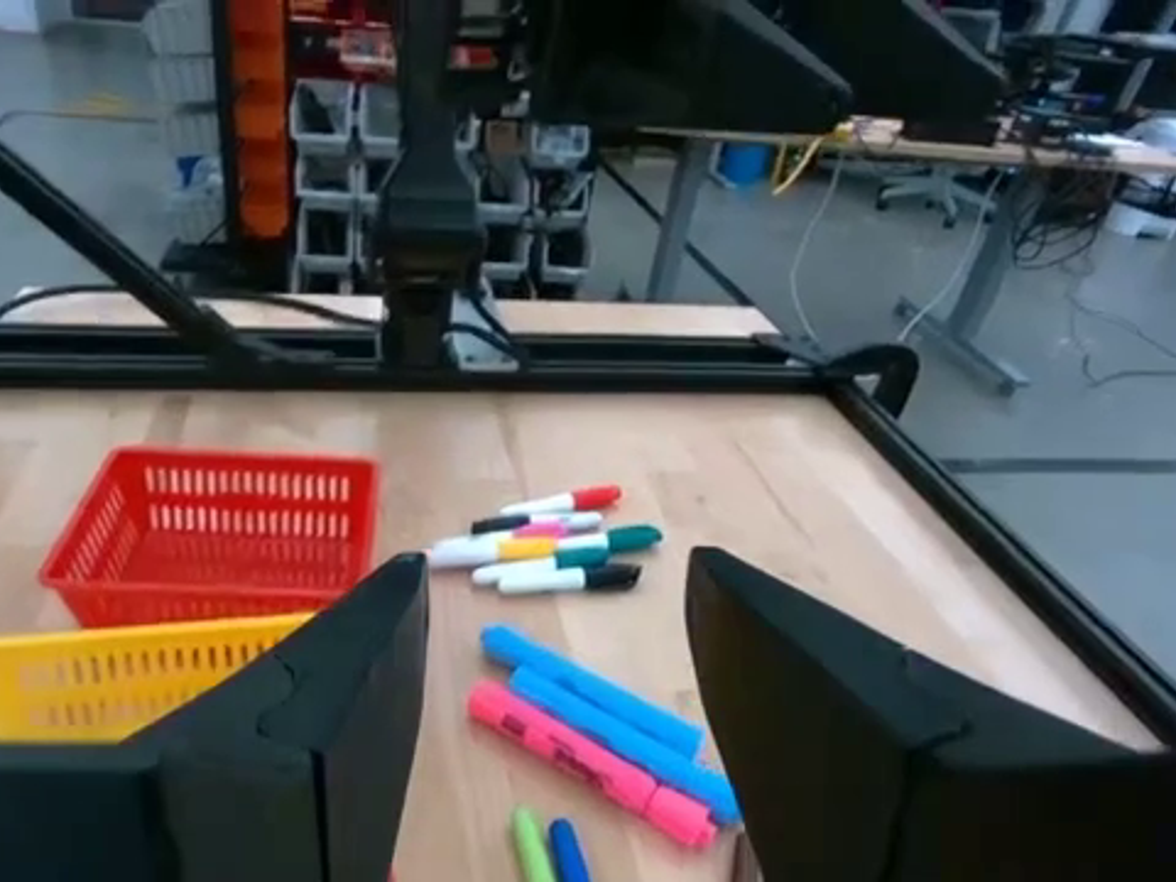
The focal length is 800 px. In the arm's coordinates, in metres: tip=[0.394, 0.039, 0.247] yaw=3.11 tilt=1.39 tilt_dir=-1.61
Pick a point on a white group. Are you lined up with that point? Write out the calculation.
White group: pixel (550, 545)
Spot straight below the gripper: below the picture
Gap right in the picture ≈ 0.043 m
Gap up in the picture ≈ 0.294 m
Picture right, in the arm's axes = (cos(yaw), sin(yaw)) = (cos(3.11), sin(3.11)) = (-1.000, 0.032)
Picture up, in the arm's axes = (-sin(yaw), cos(yaw)) = (-0.032, -1.000)
Move = gap right × picture right + gap up × picture up = 0.043 × (-1.000, 0.032) + 0.294 × (-0.032, -1.000) = (-0.052, -0.293) m
Target = tip + move = (0.394, 0.039) + (-0.052, -0.293) = (0.342, -0.254) m
Distance to move = √((-0.052)² + (-0.293)²) = 0.298 m
Lined up (within 0.02 m)? 0.298 ≥ 0.02, so no
